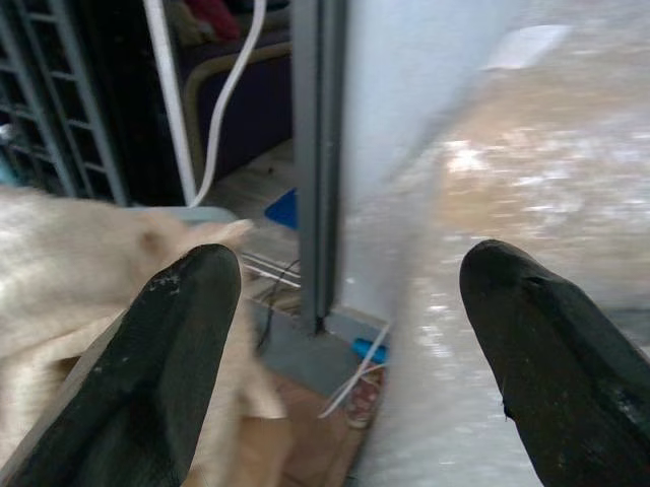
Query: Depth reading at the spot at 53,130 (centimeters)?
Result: 113.7
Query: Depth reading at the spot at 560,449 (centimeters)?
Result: 6.6
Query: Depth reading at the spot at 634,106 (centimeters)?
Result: 14.3
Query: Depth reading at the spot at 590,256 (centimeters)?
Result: 15.2
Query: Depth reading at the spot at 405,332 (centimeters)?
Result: 21.6
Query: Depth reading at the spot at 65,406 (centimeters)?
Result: 5.5
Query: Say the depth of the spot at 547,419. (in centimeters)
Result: 6.8
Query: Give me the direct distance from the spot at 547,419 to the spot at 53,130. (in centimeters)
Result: 138.2
